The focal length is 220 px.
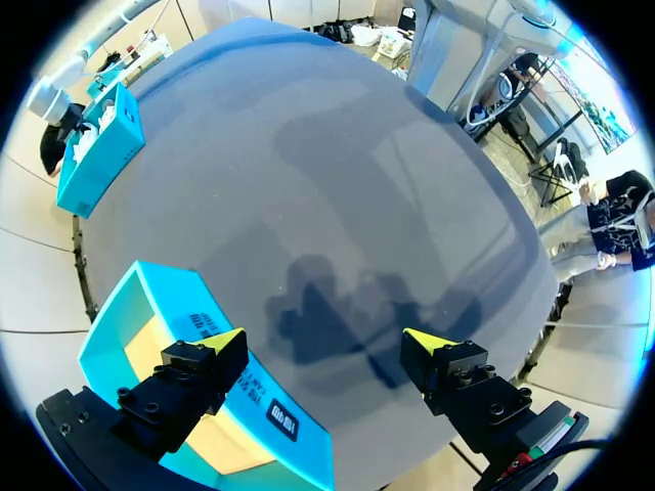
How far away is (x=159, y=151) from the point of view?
1.189 feet

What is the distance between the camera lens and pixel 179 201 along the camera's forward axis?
1.117 feet

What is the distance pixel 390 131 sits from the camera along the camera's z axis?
0.375 metres

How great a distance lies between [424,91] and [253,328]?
3.179 feet

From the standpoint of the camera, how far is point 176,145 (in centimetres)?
36.5

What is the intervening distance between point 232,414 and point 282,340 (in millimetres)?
154

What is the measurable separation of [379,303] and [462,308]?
0.526 ft

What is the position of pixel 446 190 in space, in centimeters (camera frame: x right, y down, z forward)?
(23.1, -11.4, 35.6)

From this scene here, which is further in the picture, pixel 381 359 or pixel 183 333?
pixel 381 359

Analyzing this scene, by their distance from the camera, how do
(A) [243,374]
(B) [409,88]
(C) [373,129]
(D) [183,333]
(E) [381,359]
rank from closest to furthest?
(D) [183,333] → (A) [243,374] → (E) [381,359] → (C) [373,129] → (B) [409,88]

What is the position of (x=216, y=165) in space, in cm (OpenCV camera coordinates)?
(-20.9, -16.4, 35.4)

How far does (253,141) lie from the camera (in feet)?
1.194

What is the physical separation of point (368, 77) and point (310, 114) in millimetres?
213

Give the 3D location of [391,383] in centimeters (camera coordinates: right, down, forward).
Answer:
(10.8, 21.7, 29.4)

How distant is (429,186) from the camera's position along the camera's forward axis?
0.355 meters

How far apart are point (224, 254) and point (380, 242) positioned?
0.251 metres

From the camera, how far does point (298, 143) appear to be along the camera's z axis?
0.364m

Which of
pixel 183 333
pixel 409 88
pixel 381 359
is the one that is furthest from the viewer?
pixel 409 88

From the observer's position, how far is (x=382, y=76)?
16.19 inches

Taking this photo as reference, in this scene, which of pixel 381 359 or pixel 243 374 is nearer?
pixel 243 374

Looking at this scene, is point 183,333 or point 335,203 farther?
point 335,203

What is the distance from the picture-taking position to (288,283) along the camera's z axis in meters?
0.320

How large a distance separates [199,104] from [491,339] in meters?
0.855
